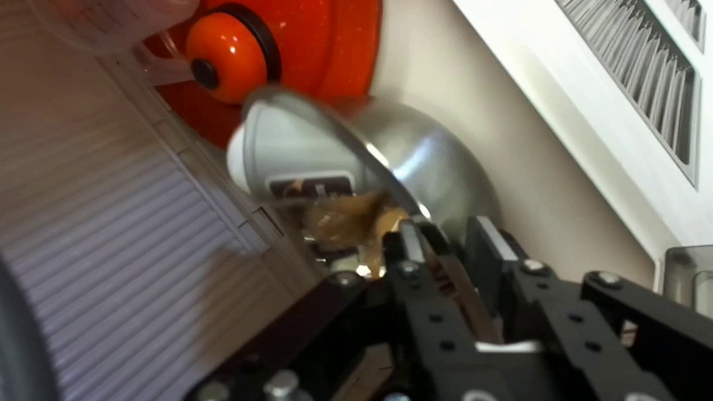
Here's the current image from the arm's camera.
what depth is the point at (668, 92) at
0.30m

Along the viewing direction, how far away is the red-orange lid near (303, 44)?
0.31m

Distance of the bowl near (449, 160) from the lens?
0.19m

